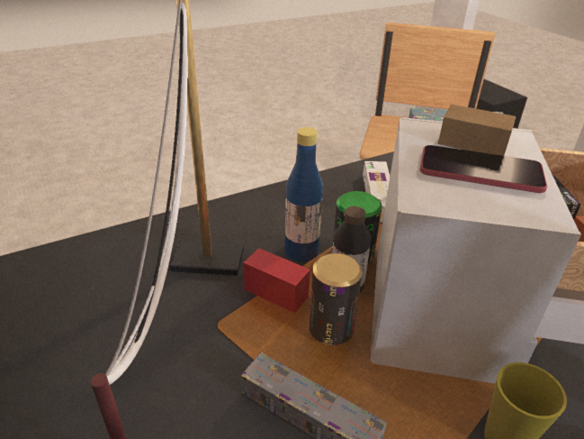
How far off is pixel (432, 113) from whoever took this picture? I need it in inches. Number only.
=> 34.6
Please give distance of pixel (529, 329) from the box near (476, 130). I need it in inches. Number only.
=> 10.0
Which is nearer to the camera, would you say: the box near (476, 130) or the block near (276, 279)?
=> box
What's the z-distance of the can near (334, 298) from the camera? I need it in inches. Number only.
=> 25.5
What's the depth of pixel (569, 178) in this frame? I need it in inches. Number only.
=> 28.5
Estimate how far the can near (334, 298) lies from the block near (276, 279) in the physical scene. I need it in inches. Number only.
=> 4.8
